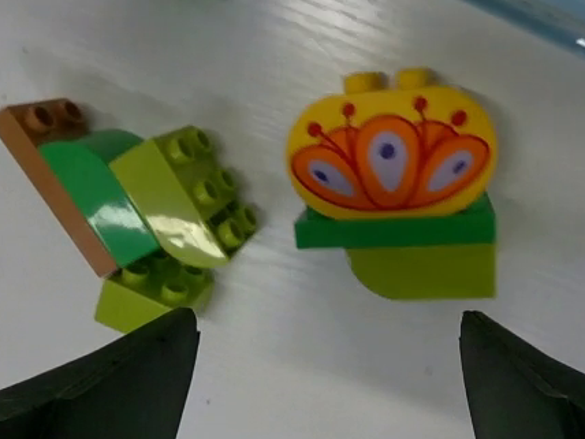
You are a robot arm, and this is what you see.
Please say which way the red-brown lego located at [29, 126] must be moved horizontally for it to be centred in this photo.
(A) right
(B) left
A
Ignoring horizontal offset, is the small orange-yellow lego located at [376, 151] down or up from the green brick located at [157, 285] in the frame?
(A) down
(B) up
B
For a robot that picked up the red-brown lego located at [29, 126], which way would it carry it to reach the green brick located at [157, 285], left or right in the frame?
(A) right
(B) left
A
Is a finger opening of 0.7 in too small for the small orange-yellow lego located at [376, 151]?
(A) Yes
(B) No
A
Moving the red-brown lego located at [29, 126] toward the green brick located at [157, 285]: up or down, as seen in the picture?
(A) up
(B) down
B
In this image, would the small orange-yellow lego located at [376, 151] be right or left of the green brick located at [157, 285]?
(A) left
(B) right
B
